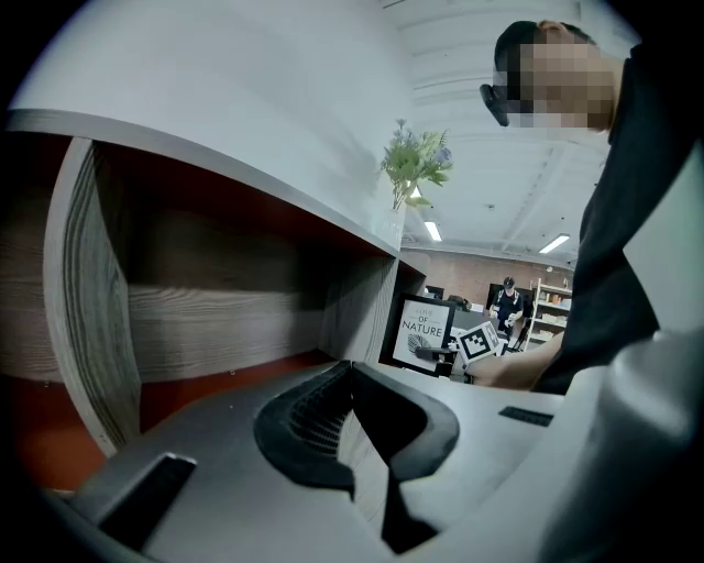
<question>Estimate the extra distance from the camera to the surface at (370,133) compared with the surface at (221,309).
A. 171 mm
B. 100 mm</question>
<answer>A. 171 mm</answer>
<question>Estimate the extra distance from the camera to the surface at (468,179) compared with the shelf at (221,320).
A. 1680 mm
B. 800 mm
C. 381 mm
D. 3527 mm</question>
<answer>A. 1680 mm</answer>
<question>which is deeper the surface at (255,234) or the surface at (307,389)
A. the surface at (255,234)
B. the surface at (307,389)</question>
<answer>A. the surface at (255,234)</answer>
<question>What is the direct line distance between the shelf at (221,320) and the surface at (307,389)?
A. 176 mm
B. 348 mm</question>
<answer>A. 176 mm</answer>
